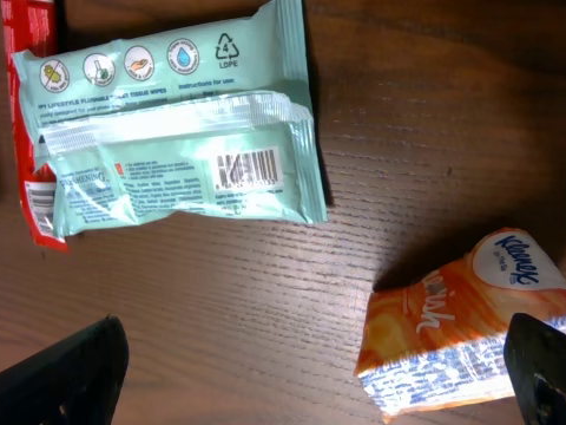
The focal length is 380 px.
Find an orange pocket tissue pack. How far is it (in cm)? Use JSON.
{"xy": [432, 367], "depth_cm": 11.8}
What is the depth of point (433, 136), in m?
0.147
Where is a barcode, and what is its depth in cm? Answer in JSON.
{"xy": [41, 190], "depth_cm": 18.7}
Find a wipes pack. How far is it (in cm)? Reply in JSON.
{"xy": [214, 155], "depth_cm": 15.2}
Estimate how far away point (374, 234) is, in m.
0.165
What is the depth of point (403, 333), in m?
0.128
